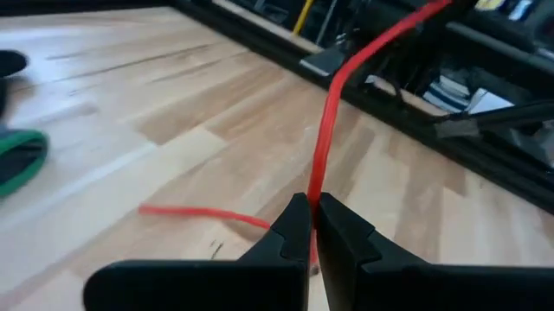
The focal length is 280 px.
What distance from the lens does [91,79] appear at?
11.39 inches

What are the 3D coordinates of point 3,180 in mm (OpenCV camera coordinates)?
(-176, 14, 176)

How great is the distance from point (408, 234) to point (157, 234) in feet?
0.714

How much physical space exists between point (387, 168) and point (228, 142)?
0.624 feet

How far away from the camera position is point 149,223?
7.60 inches

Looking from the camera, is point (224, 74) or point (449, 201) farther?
point (224, 74)

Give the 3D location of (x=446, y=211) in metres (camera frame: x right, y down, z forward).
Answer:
(0.184, 0.059, 0.308)

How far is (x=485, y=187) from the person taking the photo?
376mm

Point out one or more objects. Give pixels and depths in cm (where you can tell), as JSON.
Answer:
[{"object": "free length", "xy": [191, 212], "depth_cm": 21.0}, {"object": "red cord", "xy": [313, 198]}]

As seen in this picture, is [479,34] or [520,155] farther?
[479,34]

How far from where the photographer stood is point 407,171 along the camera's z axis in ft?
1.126

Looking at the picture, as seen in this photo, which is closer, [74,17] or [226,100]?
[226,100]

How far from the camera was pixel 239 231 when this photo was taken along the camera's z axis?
21.0 centimetres

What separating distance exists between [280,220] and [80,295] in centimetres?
14.2

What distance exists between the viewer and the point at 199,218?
208 mm

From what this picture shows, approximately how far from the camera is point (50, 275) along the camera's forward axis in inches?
6.04

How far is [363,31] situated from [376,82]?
0.424 ft

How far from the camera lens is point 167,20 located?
462mm
